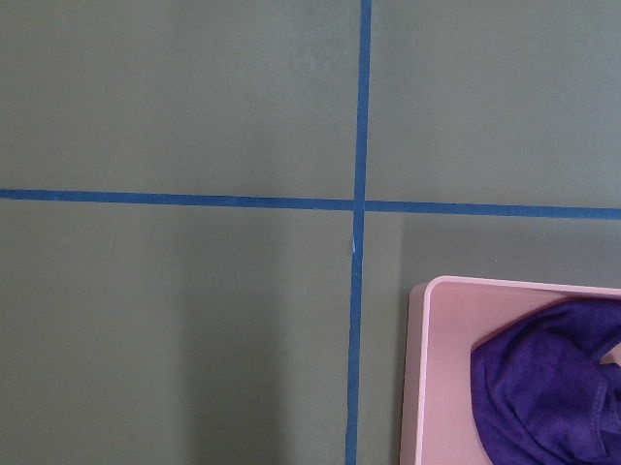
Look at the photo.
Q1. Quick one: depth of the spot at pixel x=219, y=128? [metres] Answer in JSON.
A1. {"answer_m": 0.431}

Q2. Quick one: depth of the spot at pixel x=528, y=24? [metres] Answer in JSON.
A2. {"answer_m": 0.429}

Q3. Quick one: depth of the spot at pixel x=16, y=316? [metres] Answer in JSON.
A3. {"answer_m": 0.425}

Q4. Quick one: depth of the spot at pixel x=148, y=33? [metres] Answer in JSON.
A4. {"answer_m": 0.440}

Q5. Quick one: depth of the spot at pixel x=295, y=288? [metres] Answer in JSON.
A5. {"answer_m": 0.419}

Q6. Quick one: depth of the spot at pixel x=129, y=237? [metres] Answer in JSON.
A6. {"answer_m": 0.427}

